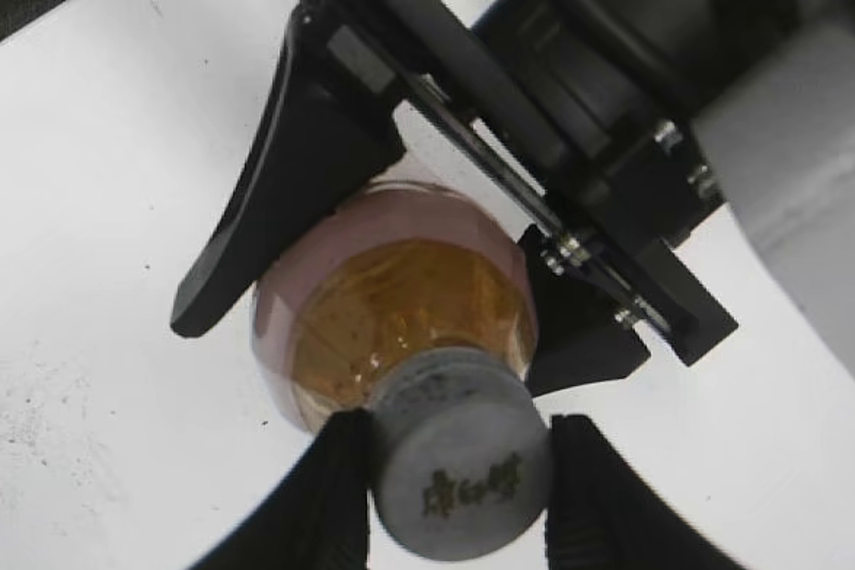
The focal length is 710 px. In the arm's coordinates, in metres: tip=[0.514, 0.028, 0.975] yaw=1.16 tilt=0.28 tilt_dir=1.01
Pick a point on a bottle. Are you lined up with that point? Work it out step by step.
Bottle: at (396, 312)
Going straight down, the gripper lands at: (462, 472)
Gap right in the picture: about -0.005 m
Gap up in the picture: about 0.020 m
Picture right, in the arm's axes = (cos(yaw), sin(yaw)) = (cos(1.16), sin(1.16)) = (0.399, 0.917)
Picture up, in the arm's axes = (-sin(yaw), cos(yaw)) = (-0.917, 0.399)
Move = gap right * picture right + gap up * picture up = -0.005 * (0.399, 0.917) + 0.020 * (-0.917, 0.399) = (-0.020, 0.003) m
Target = tip + move = (0.514, 0.028) + (-0.020, 0.003) = (0.494, 0.031) m
Distance to move = sqrt((-0.020)^2 + 0.003^2) = 0.02022 m
Lined up (within 0.02 m)? 0.02022 >= 0.02, so no
